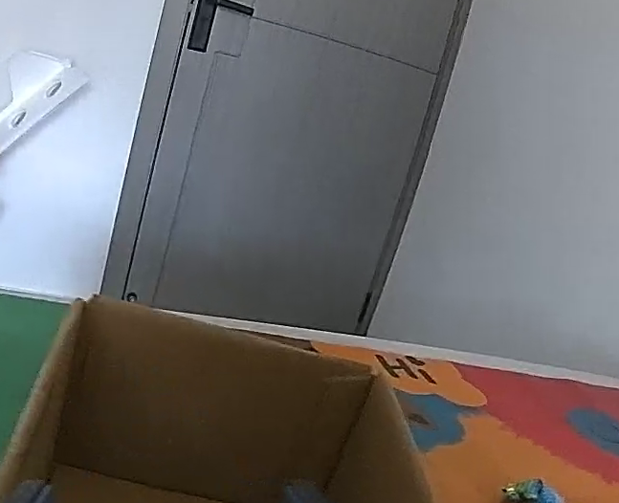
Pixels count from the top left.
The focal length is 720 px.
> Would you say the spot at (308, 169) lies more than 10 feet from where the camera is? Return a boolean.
false
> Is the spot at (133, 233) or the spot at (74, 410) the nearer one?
spot at (74, 410)
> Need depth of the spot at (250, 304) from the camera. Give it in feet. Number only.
7.3
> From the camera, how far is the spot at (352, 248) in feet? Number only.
7.4
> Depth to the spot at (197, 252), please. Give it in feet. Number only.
6.9
